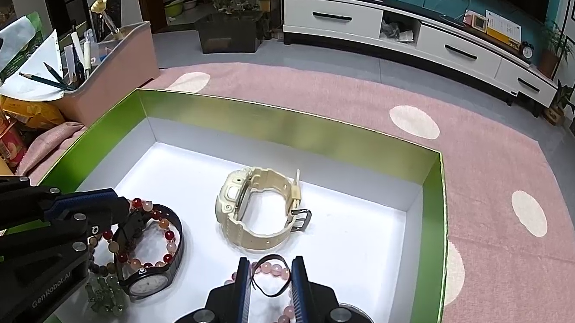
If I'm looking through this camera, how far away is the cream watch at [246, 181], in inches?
Approx. 7.5 in.
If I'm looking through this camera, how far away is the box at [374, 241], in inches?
Approx. 7.8 in.
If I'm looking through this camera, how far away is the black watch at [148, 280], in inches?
Approx. 6.3 in.
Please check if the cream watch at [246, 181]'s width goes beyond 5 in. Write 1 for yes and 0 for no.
0
